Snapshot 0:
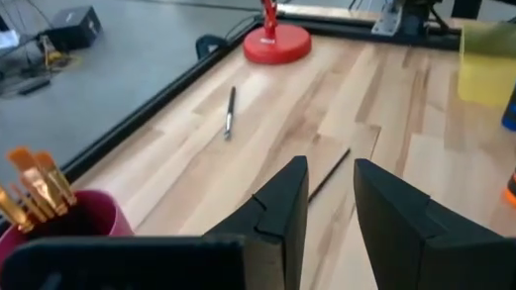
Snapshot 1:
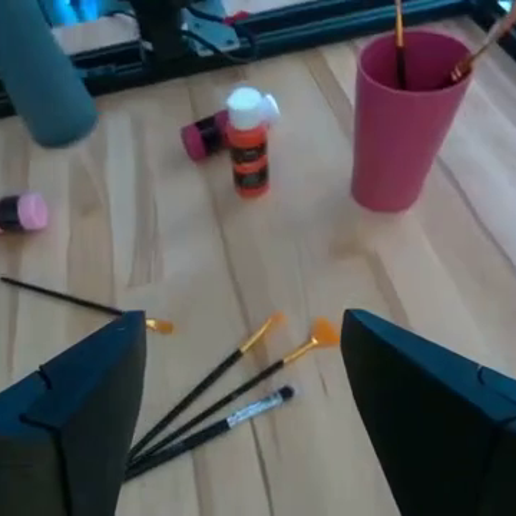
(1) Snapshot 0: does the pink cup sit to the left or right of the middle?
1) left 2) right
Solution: 1
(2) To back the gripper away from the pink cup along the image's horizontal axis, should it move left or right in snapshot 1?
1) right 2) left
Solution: 2
